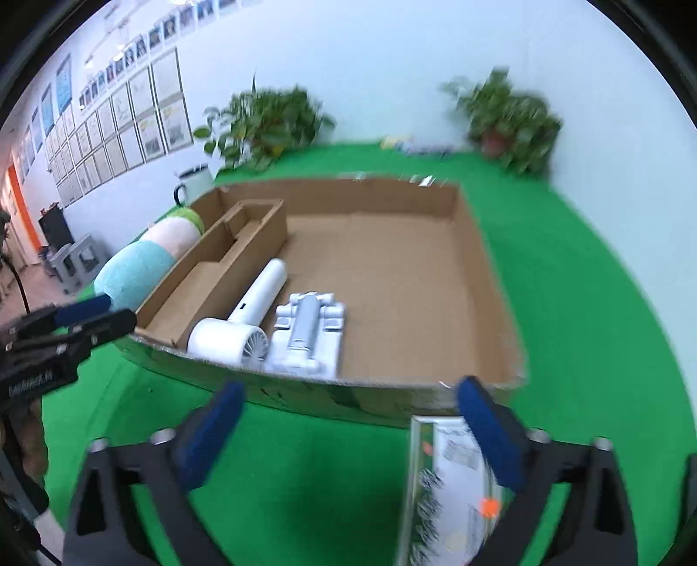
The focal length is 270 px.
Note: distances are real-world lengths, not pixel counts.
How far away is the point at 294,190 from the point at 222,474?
43.2 cm

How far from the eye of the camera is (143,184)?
147.4 centimetres

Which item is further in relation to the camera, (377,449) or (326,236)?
(326,236)

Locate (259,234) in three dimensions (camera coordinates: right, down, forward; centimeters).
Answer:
(-11.5, -8.8, 33.4)

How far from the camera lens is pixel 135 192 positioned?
5.053ft

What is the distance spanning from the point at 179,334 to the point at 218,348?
4.8 cm

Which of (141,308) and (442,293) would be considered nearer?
(141,308)

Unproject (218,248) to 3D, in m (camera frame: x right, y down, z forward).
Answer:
(-0.185, -0.076, 0.352)

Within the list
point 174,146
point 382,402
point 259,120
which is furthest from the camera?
point 174,146

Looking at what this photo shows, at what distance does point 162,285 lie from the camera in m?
0.251

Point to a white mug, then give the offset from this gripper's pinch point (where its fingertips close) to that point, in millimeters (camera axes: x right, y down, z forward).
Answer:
(192, 183), offset (-366, -315, 383)

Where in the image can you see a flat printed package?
(444, 492)

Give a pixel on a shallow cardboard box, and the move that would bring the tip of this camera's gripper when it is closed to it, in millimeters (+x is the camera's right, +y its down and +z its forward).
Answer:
(484, 261), offset (149, -79, 134)

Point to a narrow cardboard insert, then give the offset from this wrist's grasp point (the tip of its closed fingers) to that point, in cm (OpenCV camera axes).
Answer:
(218,270), offset (-14.8, -7.1, 15.3)

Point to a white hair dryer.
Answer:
(248,318)

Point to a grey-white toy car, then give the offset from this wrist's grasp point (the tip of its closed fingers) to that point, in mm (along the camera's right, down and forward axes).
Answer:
[309,335], offset (-36, -4, 121)

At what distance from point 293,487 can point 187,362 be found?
5.44 inches

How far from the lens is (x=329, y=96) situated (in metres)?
0.940

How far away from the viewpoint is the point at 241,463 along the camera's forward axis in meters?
0.198

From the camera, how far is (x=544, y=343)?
0.263m

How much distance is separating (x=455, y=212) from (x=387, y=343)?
27.3 cm

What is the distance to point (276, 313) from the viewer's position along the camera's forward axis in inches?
12.17

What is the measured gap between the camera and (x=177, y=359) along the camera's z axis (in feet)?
0.646
